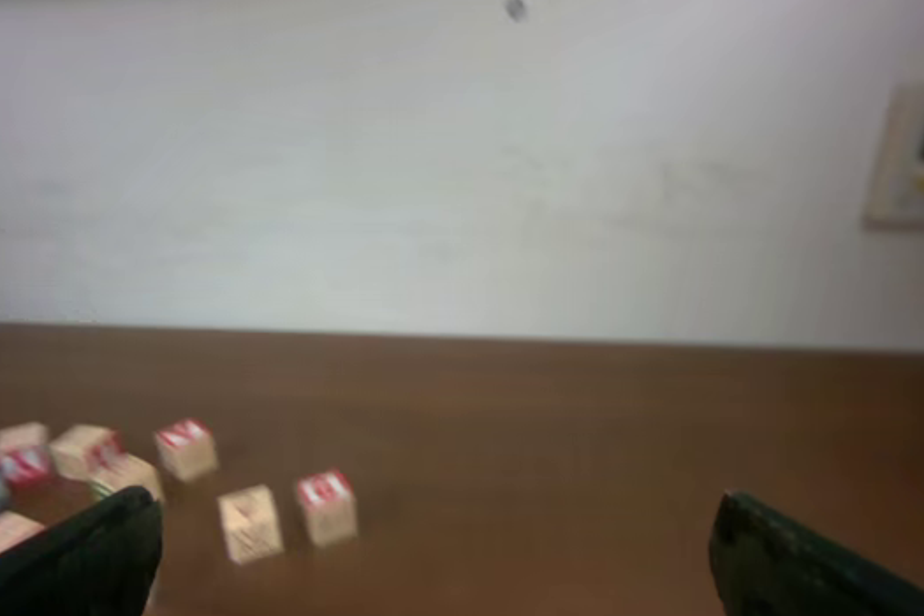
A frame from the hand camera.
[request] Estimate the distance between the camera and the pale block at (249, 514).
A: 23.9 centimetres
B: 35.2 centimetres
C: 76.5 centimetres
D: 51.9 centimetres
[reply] B
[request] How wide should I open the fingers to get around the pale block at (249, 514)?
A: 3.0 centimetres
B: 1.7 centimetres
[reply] A
